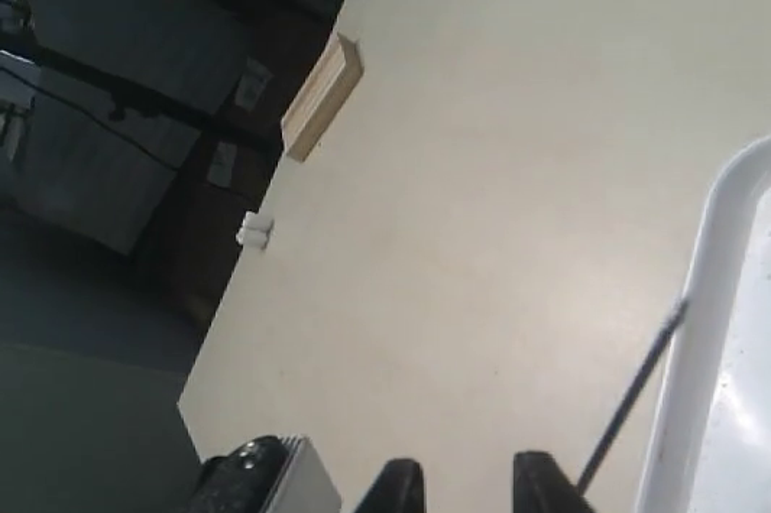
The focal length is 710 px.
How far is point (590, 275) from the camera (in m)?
0.34
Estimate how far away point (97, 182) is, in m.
1.56
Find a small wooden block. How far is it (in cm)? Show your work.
Position in the image: (336, 72)
Endpoints: (286, 155), (354, 44)
Size in pixels = √((354 - 286)² + (155 - 44)²) = 130 px
Real size ≈ 11.8 cm
Distance = focal length · real size / size in pixels = 710 · 11.8 / 130 = 64.4 cm
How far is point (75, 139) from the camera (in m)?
1.50
